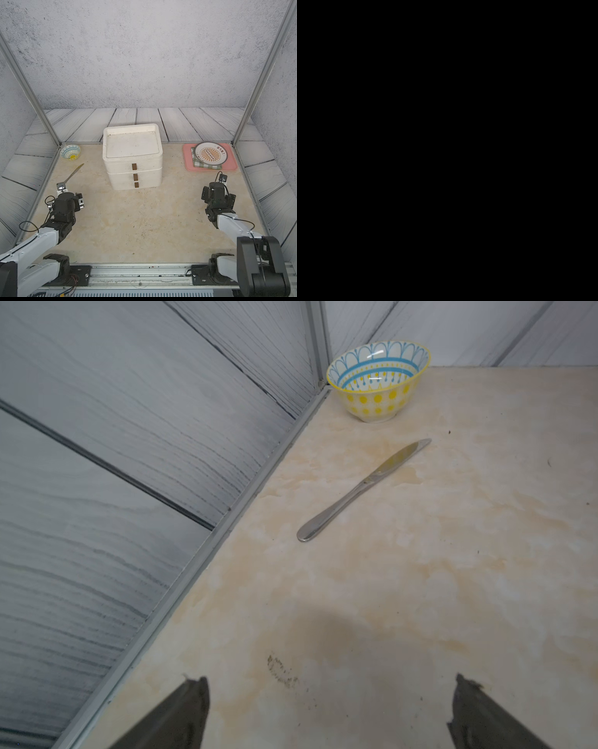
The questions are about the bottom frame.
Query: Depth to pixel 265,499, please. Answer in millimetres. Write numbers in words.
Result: Three hundred three millimetres.
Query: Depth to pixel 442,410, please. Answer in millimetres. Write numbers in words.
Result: Three hundred twenty-six millimetres.
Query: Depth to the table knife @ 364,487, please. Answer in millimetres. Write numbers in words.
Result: Two hundred seventy-four millimetres.
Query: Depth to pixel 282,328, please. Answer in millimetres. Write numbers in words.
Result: Four hundred millimetres.
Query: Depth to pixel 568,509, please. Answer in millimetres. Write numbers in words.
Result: Two hundred five millimetres.
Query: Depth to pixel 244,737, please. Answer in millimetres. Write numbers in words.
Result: One hundred sixty-five millimetres.
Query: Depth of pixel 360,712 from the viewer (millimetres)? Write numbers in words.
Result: One hundred fifty-eight millimetres.
